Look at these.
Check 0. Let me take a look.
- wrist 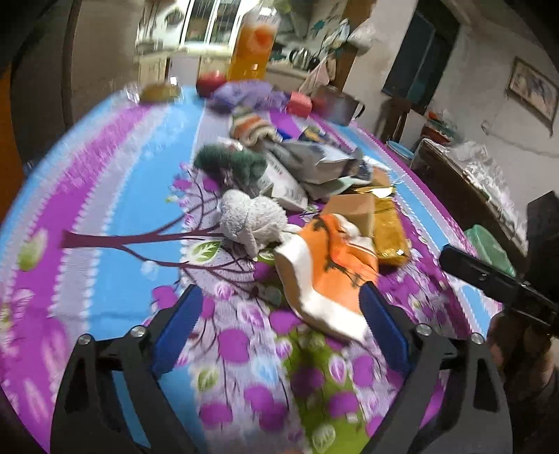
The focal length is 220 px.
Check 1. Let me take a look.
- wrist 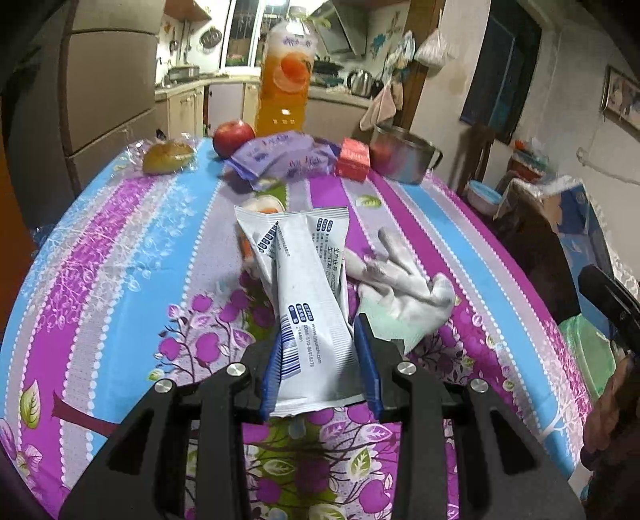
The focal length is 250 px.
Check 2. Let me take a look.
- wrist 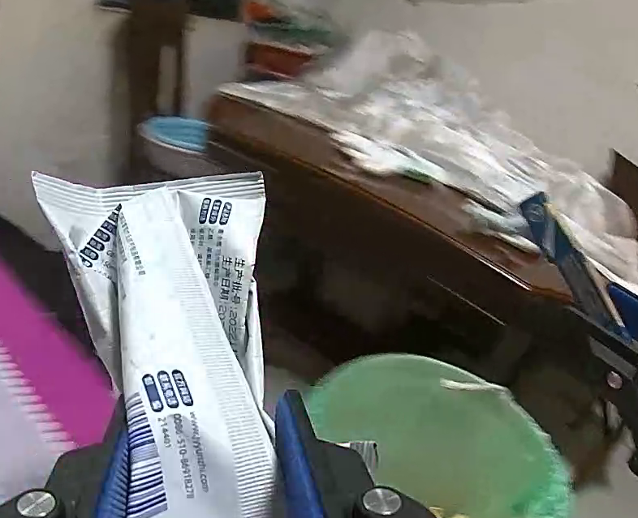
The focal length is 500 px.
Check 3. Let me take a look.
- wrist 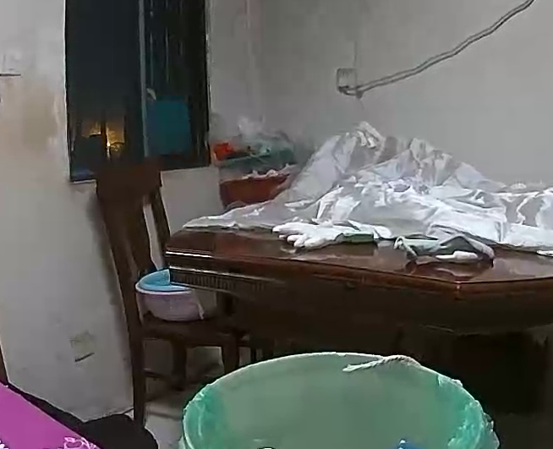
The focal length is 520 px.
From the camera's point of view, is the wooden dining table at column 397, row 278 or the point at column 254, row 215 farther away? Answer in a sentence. It would be the point at column 254, row 215.
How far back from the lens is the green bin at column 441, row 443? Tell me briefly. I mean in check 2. 454 mm.
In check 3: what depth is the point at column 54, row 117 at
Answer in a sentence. It's about 1620 mm away.
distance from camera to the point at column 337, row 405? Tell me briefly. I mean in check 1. 89 mm or so.
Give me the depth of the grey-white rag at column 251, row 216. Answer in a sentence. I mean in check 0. The camera is 143 mm from the grey-white rag at column 251, row 216.
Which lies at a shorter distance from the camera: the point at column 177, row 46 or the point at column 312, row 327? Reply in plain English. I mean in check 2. The point at column 312, row 327, by the look of it.
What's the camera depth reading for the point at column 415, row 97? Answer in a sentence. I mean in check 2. I'd say 1479 mm.
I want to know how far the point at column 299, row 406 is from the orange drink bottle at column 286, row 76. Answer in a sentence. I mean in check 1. It's about 419 mm.
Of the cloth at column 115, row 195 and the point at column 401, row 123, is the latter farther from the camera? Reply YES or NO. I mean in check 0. YES
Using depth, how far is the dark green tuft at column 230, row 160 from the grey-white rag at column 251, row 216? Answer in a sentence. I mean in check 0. That's roughly 76 mm.
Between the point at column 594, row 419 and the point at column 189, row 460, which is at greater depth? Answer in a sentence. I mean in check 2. The point at column 594, row 419 is deeper.
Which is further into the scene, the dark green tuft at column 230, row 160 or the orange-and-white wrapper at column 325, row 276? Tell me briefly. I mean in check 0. Probably the dark green tuft.
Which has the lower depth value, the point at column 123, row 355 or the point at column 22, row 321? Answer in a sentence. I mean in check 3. The closer one is the point at column 22, row 321.
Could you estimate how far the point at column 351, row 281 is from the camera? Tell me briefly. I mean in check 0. About 146 mm from the camera.
